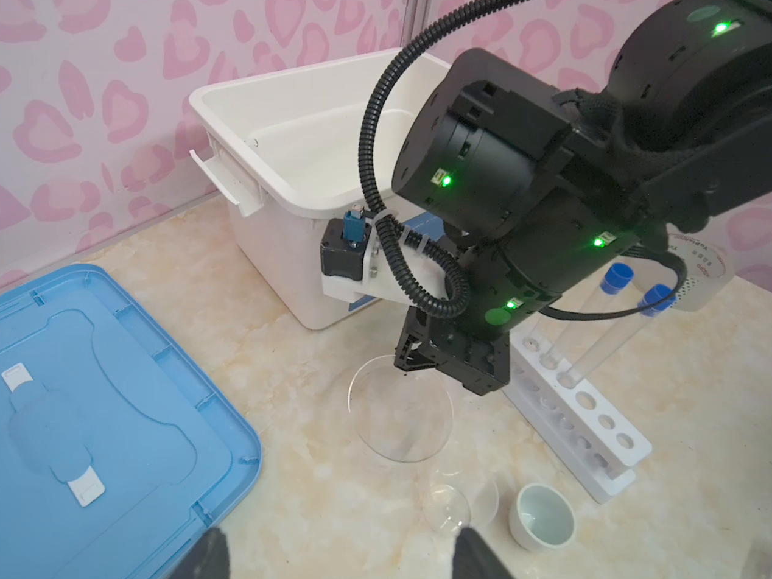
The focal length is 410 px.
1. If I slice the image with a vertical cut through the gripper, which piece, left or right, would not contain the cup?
Left.
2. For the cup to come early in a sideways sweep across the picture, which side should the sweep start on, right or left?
Right.
